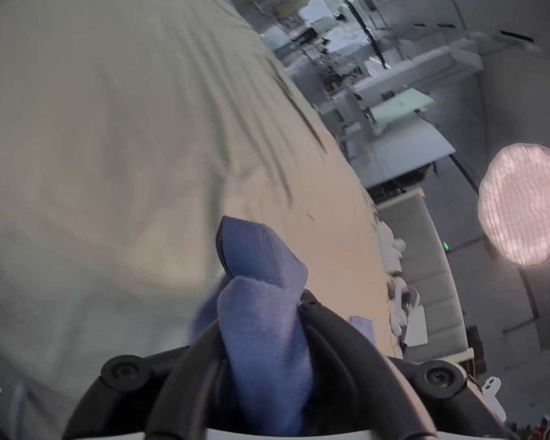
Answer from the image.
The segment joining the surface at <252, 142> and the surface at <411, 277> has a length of 46.5 inches.
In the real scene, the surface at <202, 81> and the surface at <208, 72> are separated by 1.7 inches, point to point.
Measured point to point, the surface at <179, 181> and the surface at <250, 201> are 4.6 inches apart.
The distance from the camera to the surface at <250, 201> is 12.5 inches.
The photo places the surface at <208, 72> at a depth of 12.9 inches.
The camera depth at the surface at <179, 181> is 8.9 inches.
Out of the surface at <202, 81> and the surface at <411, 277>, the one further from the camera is the surface at <411, 277>.
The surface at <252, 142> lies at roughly 14.9 inches from the camera.
